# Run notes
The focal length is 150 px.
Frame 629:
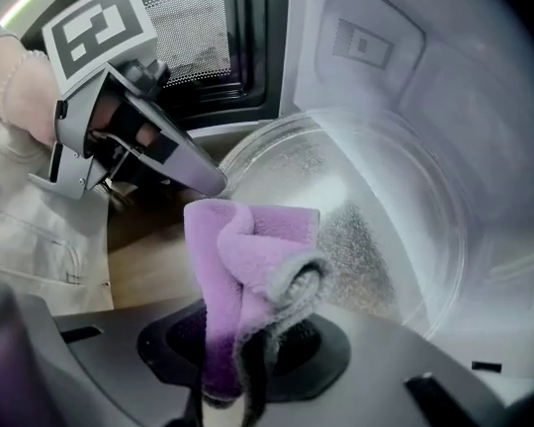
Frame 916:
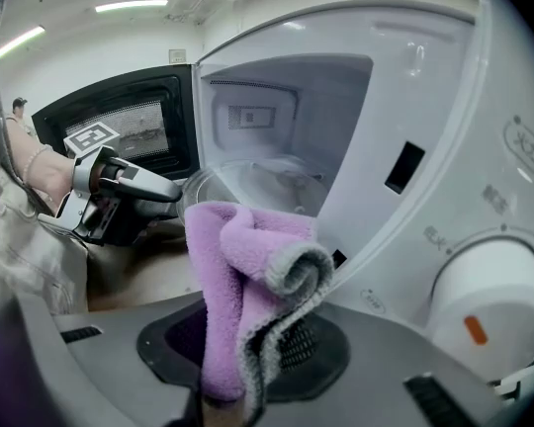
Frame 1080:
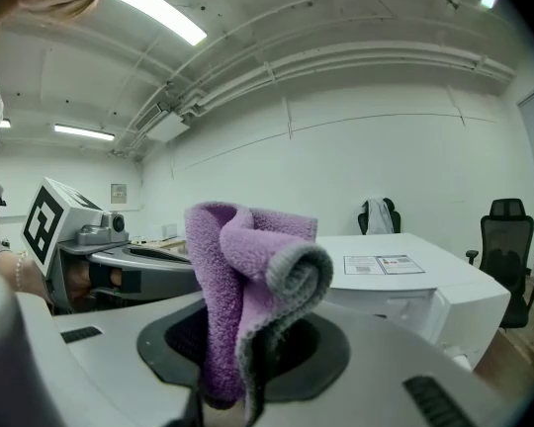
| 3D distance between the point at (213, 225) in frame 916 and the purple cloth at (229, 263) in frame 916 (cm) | 3.2 |
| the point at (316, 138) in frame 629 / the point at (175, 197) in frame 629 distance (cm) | 16.8 |
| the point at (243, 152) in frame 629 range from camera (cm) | 15.8 |
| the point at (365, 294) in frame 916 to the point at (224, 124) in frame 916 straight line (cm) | 37.3 |
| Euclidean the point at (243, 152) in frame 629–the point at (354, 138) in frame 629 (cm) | 12.0 |
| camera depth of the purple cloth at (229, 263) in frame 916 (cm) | 8.1 |
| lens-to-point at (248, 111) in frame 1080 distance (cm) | 212.3 |
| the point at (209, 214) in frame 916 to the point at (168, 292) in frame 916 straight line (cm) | 14.2 |
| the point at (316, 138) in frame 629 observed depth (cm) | 14.8 |
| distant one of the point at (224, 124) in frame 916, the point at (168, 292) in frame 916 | point at (224, 124) in frame 916 |
